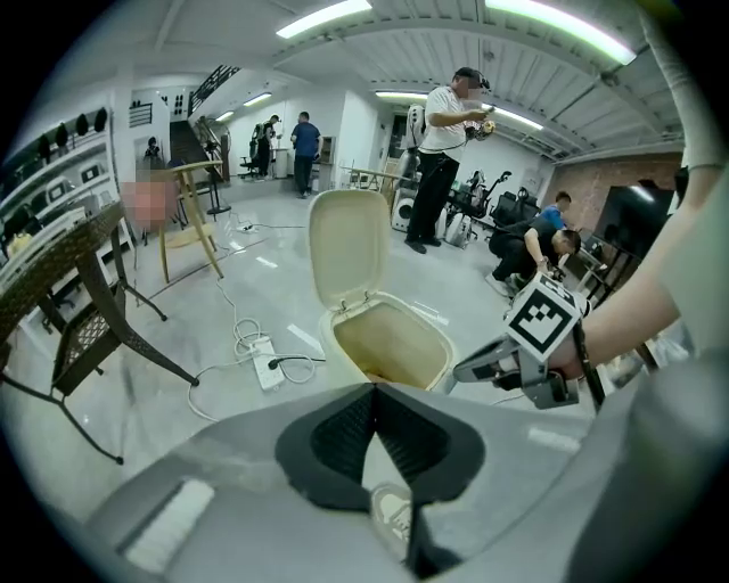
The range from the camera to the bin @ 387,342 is 0.481 metres.
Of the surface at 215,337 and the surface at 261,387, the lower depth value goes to the surface at 261,387.
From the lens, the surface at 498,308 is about 1.177 metres away.
